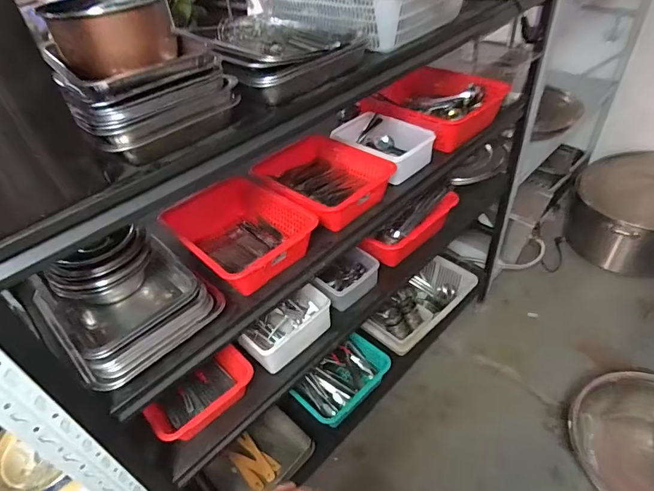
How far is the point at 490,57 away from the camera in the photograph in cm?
207.5

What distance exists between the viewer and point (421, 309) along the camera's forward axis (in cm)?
163.2

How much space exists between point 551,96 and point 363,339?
1.311 meters

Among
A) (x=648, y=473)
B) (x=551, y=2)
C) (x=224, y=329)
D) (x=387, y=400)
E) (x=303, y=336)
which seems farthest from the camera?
(x=387, y=400)

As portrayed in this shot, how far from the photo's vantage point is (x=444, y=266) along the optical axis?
1769mm

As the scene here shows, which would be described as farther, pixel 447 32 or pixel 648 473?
pixel 648 473

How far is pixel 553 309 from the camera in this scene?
6.677ft

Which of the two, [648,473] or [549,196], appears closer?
[648,473]

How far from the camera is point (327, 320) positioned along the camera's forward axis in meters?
1.087

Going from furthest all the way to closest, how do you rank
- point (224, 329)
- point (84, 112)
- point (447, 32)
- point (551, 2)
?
point (551, 2) → point (447, 32) → point (224, 329) → point (84, 112)

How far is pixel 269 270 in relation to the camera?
828 millimetres

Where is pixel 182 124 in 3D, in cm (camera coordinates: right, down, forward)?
(-19.5, -16.4, 56.0)

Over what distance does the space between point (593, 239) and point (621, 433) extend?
1055mm

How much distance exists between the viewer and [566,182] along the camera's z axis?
7.350ft

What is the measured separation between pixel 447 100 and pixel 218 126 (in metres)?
0.902

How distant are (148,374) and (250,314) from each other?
0.676 ft

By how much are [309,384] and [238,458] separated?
33.2 cm

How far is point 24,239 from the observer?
0.463 meters

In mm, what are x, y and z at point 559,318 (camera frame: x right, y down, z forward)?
(1135, 356, 2019)

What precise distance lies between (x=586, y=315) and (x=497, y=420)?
33.26 inches

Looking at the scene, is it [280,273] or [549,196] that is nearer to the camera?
[280,273]

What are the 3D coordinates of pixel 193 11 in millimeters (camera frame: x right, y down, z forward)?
(-519, -908, 1599)

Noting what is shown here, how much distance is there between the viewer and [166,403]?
0.909m
